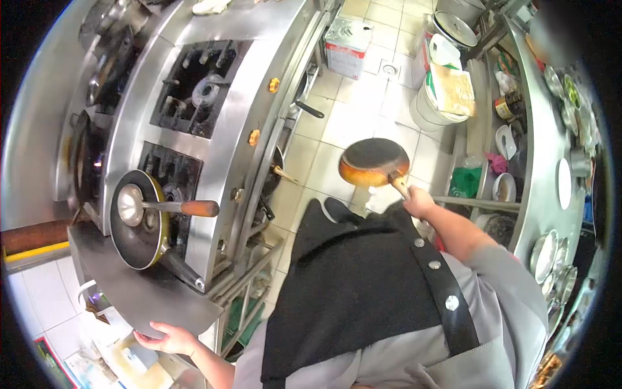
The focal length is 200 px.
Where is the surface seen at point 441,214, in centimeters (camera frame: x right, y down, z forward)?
(33.2, 3.8, 39.8)

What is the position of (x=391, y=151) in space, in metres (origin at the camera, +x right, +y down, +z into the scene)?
(0.309, -0.168, 0.643)

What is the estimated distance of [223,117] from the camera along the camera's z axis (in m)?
0.436

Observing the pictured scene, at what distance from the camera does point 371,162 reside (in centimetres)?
64.8

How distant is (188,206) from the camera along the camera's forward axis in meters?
0.300

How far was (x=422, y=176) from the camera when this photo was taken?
3.638 ft

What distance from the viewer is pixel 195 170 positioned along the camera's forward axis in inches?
17.86

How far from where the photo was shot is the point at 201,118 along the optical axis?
17.57 inches

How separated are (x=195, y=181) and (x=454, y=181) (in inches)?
47.99

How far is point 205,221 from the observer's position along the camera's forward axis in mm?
460

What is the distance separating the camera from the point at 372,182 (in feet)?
2.061

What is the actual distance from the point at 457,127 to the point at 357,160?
873 mm

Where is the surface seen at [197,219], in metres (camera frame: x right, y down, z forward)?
(-0.278, 0.052, 0.462)

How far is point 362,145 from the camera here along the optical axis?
730mm
